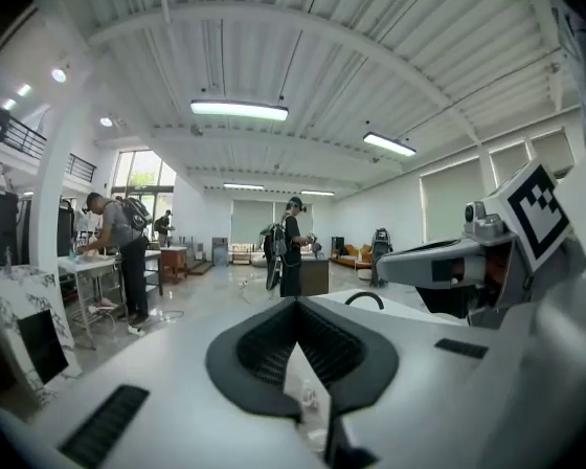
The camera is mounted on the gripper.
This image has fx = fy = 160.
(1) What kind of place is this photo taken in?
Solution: a large indoor workspace
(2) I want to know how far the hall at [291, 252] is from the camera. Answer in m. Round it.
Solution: 2.0 m
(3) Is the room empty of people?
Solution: no
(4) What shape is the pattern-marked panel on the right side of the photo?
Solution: square
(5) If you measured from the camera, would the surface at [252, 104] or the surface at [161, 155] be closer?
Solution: the surface at [252, 104]
